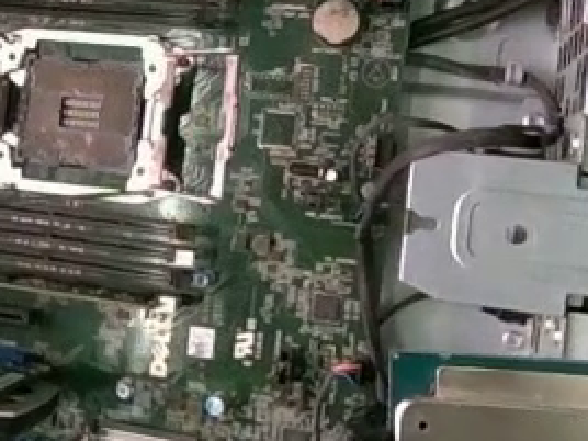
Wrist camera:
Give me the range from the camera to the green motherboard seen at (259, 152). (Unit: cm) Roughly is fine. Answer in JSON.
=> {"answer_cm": 37}
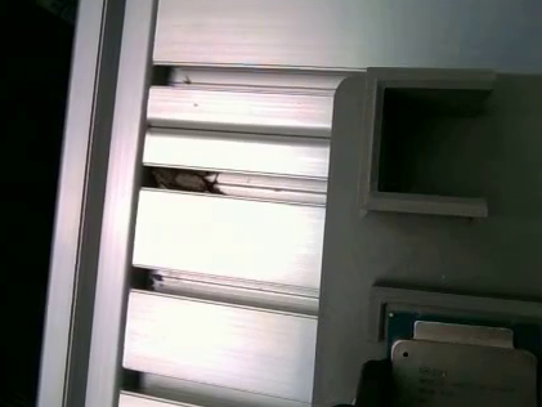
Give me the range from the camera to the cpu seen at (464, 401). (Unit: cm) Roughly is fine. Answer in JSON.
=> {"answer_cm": 12}
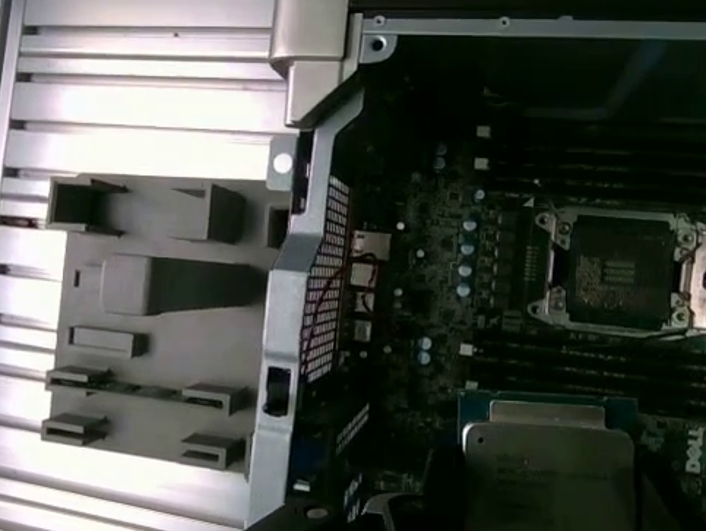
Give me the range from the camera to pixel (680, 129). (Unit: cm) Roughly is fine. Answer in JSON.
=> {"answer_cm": 33}
